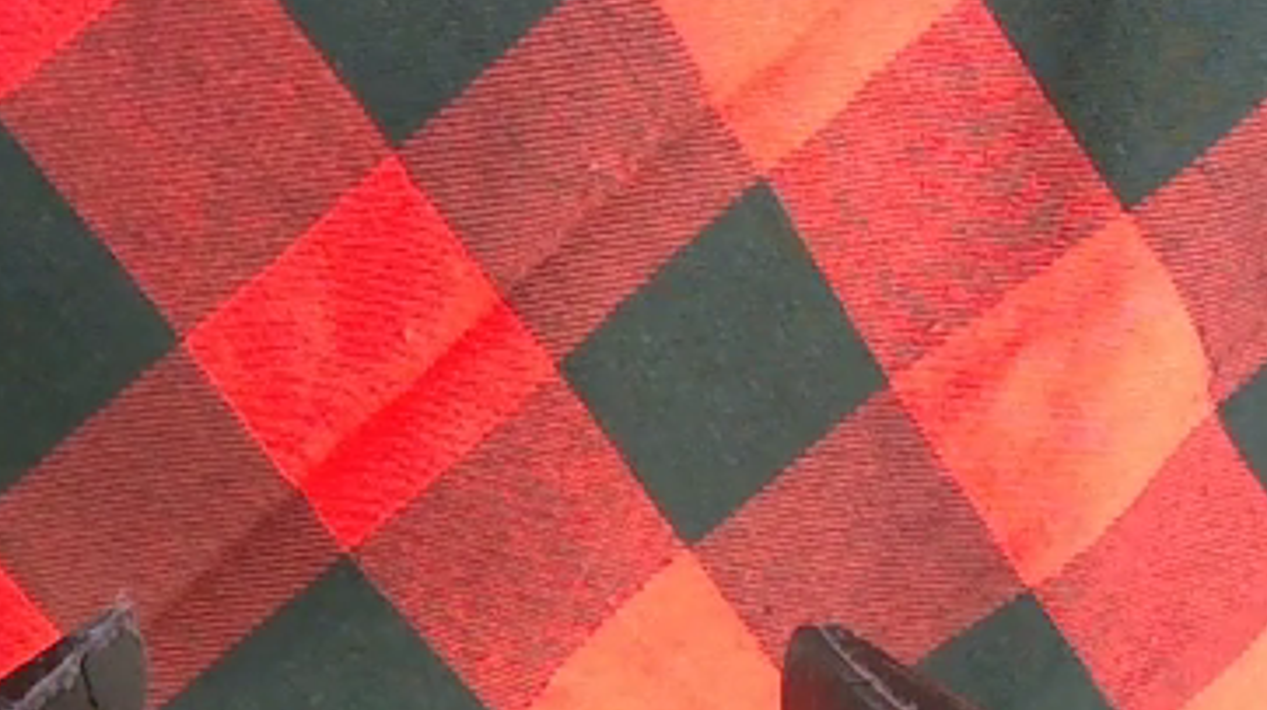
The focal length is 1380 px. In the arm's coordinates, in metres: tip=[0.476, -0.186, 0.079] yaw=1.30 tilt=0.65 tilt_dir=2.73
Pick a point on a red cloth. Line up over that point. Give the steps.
Red cloth: at (509, 173)
Spot straight below the gripper: (439, 513)
Gap right in the image: about 0.010 m
Gap up in the image: about 0.049 m
Image right, in the arm's axes = (cos(yaw), sin(yaw)) = (cos(1.30), sin(1.30)) = (0.267, 0.964)
Image up, in the arm's axes = (-sin(yaw), cos(yaw)) = (-0.964, 0.267)
Move = gap right * image right + gap up * image up = 0.010 * (0.267, 0.964) + 0.049 * (-0.964, 0.267) = (-0.045, 0.023) m
New position = tip + move = (0.476, -0.186) + (-0.045, 0.023) = (0.431, -0.163) m
Distance to move = sqrt((-0.045)^2 + 0.023^2) = 0.051 m
Already lined up (within 0.02 m)? 0.051 >= 0.02, so no
